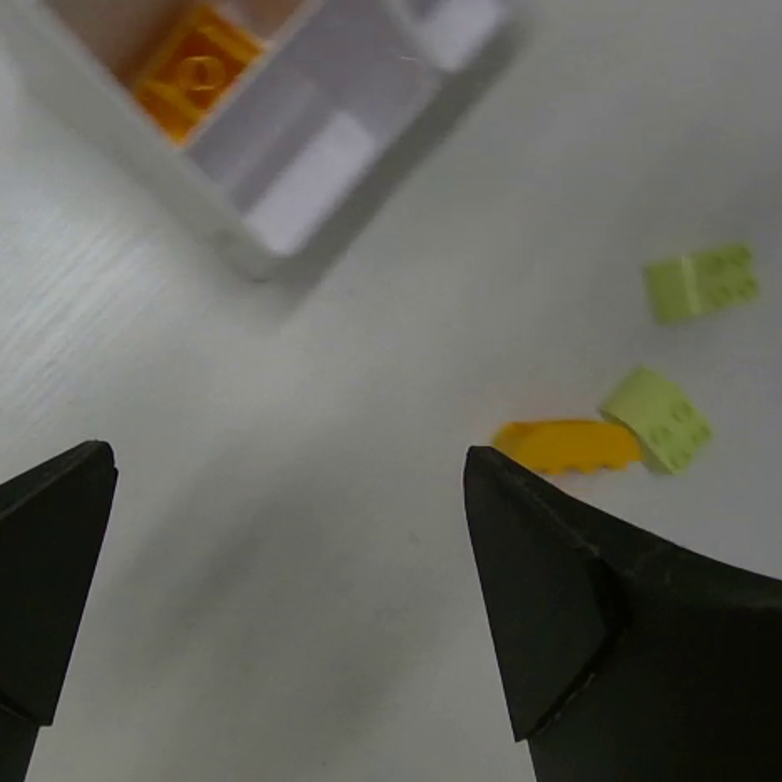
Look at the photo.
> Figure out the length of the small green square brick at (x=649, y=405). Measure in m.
0.049 metres
